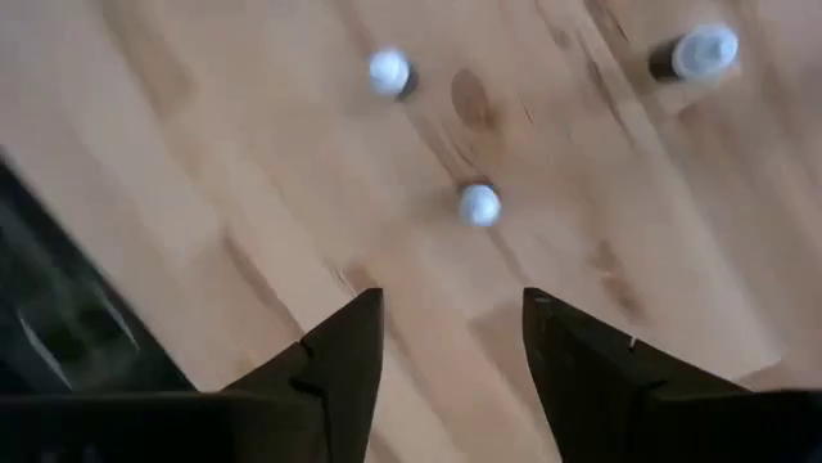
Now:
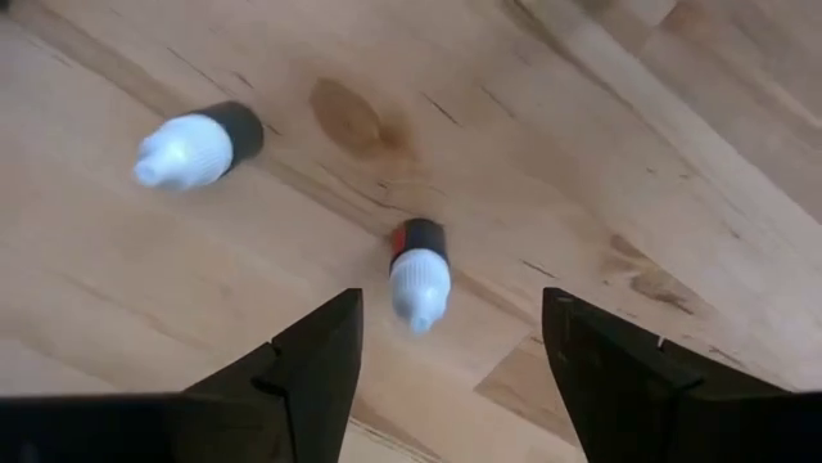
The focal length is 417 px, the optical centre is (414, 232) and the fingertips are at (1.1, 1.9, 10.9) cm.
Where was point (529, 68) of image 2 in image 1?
[590, 111]
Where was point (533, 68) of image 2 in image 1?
[592, 112]
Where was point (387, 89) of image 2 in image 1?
[500, 88]
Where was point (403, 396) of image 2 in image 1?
[417, 311]
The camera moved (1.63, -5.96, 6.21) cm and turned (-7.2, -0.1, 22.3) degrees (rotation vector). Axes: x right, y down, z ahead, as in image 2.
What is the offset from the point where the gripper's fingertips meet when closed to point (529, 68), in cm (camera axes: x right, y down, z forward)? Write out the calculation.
In image 1: (590, 111)
Lens distortion: small
With the camera's turn undone = (590, 111) rotated by (7.2, 0.1, -22.3) degrees = (528, -10)
Shift in y = -10 - 68 = -78 px
Pixels from centre = -10 - 232 = -242 px
Depth = (focal length * move down - pixels from centre * move ahead) / shift = (417 * (-5.96) - (-242) * 6.21) / (-78) = (-2485.32 - (-1502.82)) / (-78) = -982.5 / (-78) = 12.6 cm
Right of the camera = (x - centre x) * depth / focal length = (529 - 414) * 12.6 / 417 = 3.5 cm
Down from the camera = (y - centre y) * depth / focal length = (68 - 232) * 12.6 / 417 = -5.0 cm
From the fingertips = (right, down, depth) - fingertips = (3.5, -5.0, 12.6) - (1.1, 1.9, 10.9) = (2.4, -6.9, 1.7) cm
Would closing now pinch that exact spot? no
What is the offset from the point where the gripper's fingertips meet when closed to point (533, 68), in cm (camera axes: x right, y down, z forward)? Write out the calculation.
In image 1: (592, 112)
Lens distortion: small
With the camera's turn undone = (592, 112) rotated by (7.2, 0.1, -22.3) degrees = (530, -10)
Shift in y = -10 - 68 = -78 px
Pixels from centre = -10 - 232 = -242 px
Depth = (focal length * move down - pixels from centre * move ahead) / shift = (417 * (-5.96) - (-242) * 6.21) / (-78) = (-2485.32 - (-1502.82)) / (-78) = -982.5 / (-78) = 12.6 cm
Right of the camera = (x - centre x) * depth / focal length = (533 - 414) * 12.6 / 417 = 3.6 cm
Down from the camera = (y - centre y) * depth / focal length = (68 - 232) * 12.6 / 417 = -5.0 cm
From the fingertips = (right, down, depth) - fingertips = (3.6, -5.0, 12.6) - (1.1, 1.9, 10.9) = (2.5, -6.9, 1.7) cm
Would closing now pinch that exact spot? no
